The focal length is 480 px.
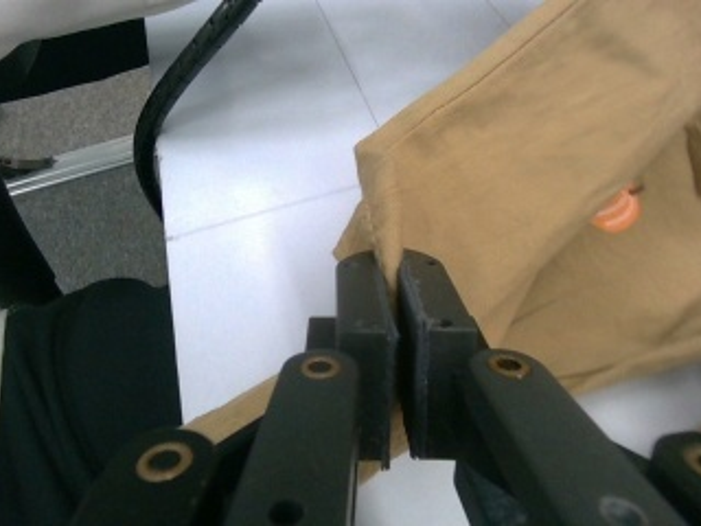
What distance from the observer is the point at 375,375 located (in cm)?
7.9

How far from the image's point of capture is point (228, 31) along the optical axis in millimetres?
203

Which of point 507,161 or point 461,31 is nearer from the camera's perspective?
point 507,161

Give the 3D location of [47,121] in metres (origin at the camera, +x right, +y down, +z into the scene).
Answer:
(-0.787, -0.366, 1.208)

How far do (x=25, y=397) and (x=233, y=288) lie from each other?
147mm

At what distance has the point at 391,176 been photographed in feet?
0.37

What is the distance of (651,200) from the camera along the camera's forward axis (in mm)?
196

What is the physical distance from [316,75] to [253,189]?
8.2 centimetres

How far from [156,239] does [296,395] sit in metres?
1.02

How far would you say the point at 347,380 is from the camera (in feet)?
0.23

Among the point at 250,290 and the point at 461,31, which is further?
the point at 461,31

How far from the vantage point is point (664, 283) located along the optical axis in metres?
0.18

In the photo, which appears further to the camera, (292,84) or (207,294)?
(292,84)

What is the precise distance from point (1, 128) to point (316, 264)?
1.40 metres

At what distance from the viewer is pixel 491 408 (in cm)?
6.3

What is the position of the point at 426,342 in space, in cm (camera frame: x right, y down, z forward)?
(1.2, 1.3, 7.7)

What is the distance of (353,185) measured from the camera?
0.701 feet

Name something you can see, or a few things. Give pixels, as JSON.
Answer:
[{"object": "black cable", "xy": [176, 82]}]
